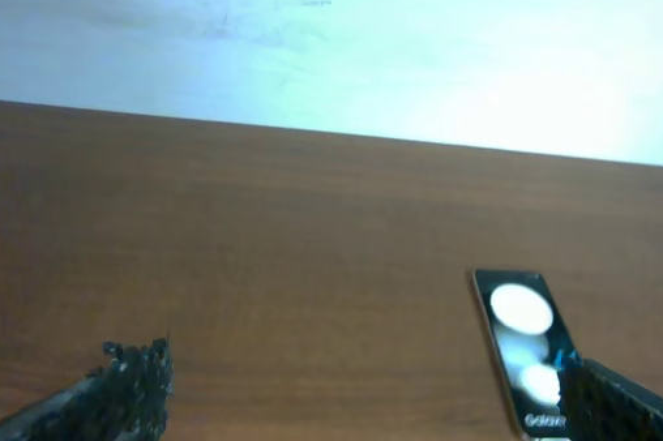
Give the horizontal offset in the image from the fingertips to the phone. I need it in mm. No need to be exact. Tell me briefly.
About 132mm to the right.

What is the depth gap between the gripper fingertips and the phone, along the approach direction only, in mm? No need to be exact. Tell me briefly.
223mm more.

